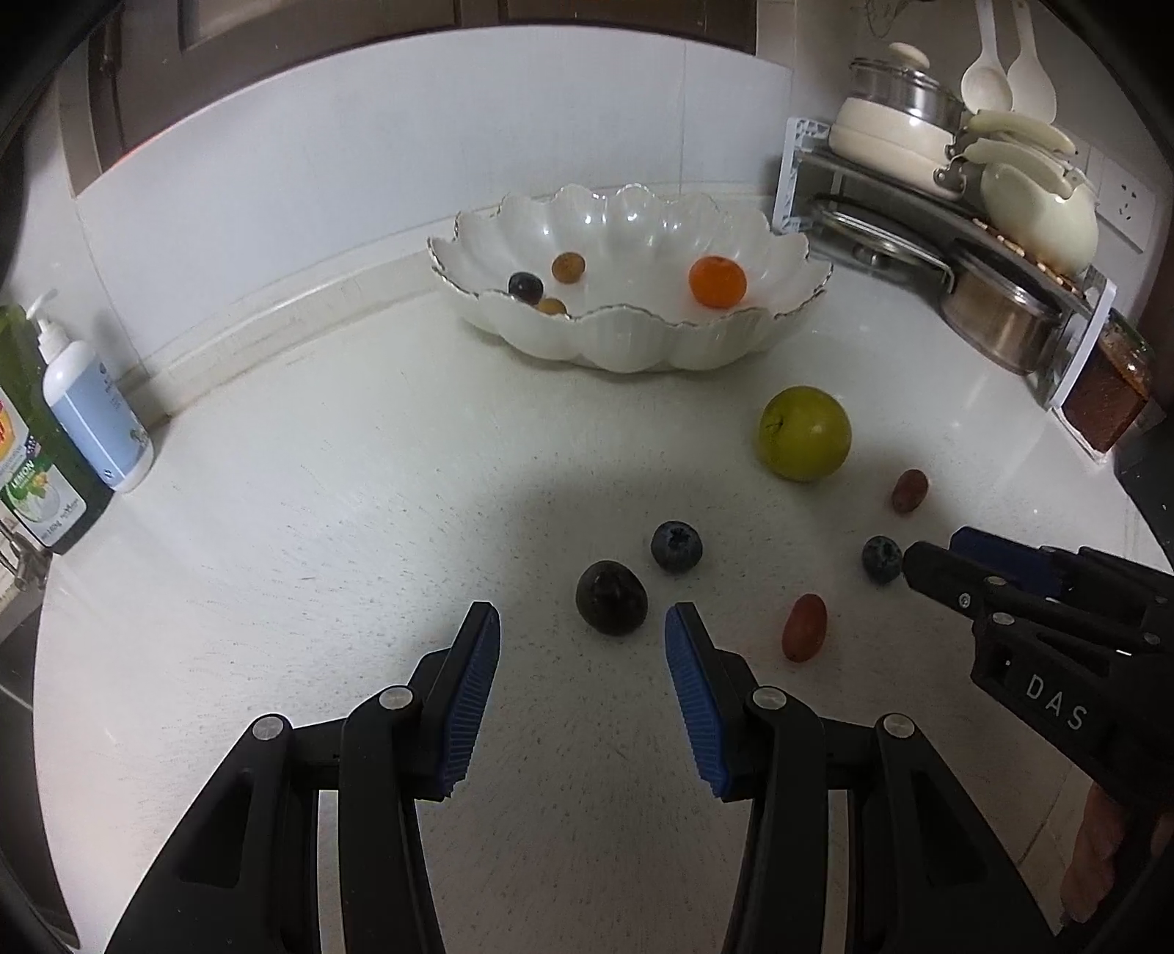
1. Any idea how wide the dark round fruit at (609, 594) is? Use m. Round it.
0.03 m.
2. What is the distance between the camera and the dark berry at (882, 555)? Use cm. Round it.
17 cm.
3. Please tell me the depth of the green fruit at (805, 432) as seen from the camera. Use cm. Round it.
19 cm.
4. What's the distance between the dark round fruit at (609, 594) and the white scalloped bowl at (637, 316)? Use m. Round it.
0.12 m.
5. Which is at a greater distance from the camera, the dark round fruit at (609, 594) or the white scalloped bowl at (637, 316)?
The white scalloped bowl.
